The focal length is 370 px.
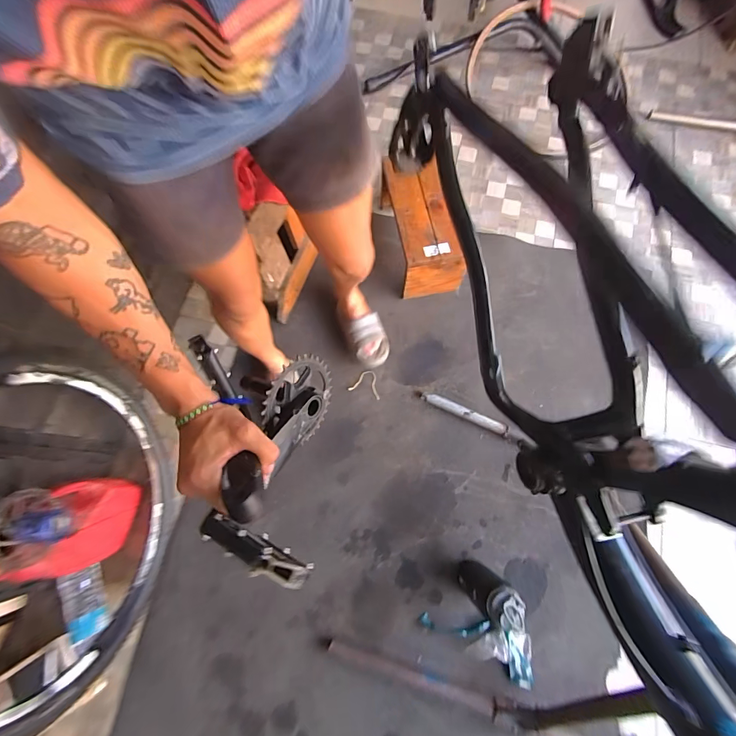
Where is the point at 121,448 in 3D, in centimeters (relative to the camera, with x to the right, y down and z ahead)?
(-75.7, 24.7, 115.3)

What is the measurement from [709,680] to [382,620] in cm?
84.4

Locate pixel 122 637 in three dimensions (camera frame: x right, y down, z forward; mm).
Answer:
(-568, 623, 867)

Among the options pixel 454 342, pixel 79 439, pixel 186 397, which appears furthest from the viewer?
pixel 454 342

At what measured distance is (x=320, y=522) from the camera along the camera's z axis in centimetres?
108.1

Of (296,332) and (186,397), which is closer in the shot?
(186,397)

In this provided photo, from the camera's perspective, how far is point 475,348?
4.058 ft

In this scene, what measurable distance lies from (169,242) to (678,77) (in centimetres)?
220.0

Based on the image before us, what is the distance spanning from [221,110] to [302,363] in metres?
0.303

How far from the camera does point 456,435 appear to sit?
1.137m

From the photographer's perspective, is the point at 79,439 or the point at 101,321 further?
the point at 79,439

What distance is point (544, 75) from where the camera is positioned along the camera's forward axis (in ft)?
5.266

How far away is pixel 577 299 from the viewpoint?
1242mm

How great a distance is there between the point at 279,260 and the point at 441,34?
140.9 cm

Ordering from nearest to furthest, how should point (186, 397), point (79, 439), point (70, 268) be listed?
point (70, 268) → point (186, 397) → point (79, 439)

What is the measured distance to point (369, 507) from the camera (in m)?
1.093

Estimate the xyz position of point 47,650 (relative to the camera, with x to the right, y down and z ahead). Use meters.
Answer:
(-0.797, 0.702, 0.932)

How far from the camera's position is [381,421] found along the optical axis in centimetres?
116.8

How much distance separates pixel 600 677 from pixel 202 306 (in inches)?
62.75

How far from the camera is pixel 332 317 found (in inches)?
51.24

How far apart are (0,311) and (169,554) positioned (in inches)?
29.25

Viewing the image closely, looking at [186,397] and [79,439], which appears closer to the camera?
[186,397]

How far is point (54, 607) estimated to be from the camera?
105.7cm
